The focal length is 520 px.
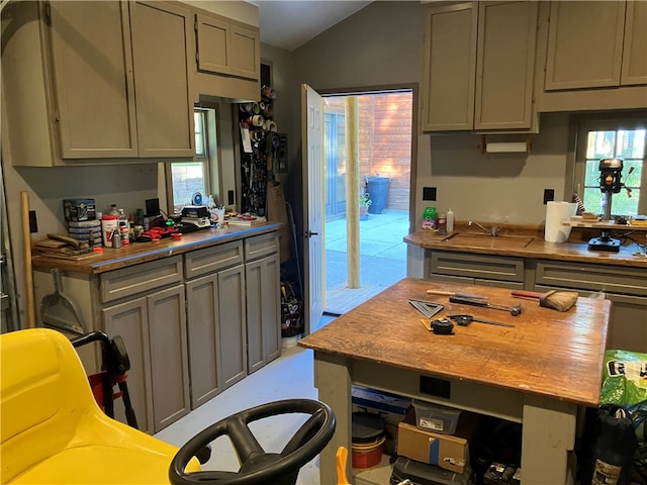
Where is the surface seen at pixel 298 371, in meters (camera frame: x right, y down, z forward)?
(-0.17, 0.90, 3.66)

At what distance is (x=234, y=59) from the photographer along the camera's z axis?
11.6ft

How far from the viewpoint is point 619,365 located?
2.30 m

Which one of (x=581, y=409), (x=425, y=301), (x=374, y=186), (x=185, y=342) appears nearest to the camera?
(x=581, y=409)

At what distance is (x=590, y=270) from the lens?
3.09 metres

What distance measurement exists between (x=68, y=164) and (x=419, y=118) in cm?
244

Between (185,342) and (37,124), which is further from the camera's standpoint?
(185,342)

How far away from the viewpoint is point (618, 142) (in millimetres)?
3527

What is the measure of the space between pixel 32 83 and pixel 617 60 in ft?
10.5

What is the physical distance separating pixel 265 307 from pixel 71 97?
1.85 metres

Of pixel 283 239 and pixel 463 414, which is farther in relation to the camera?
pixel 283 239

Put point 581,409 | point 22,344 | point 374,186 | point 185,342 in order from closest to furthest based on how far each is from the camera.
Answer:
1. point 22,344
2. point 581,409
3. point 185,342
4. point 374,186

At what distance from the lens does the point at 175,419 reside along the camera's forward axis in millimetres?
3000

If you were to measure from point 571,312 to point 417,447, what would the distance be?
866 mm

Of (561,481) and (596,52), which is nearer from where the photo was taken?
(561,481)

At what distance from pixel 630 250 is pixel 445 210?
4.34ft

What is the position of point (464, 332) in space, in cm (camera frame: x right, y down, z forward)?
(53, 34, 197)

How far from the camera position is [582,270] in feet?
10.2

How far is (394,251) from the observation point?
7.71m

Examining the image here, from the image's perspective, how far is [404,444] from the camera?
6.61 ft

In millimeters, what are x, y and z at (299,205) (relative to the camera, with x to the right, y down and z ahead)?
(-219, -340, 4824)

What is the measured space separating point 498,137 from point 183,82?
2189 millimetres

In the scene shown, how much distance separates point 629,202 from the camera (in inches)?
140
